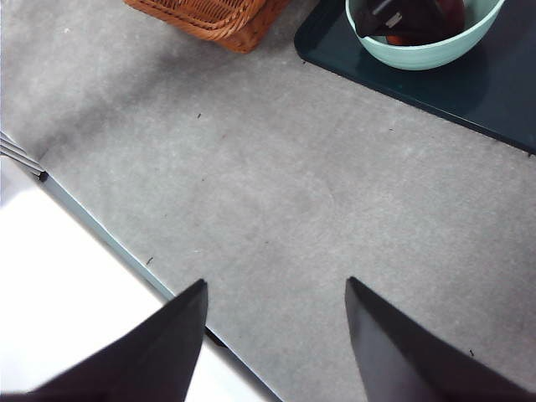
Query: Suppose a robot drags the dark tray seen at 484,91 a little to the left. Relative to the image, is that toward the centre or away from the centre?
a) toward the centre
b) away from the centre
Result: a) toward the centre
Query: Of the right or left border of the picture, which does the dark tray seen at 484,91 sit nearer to?
a) right
b) left
Result: a) right
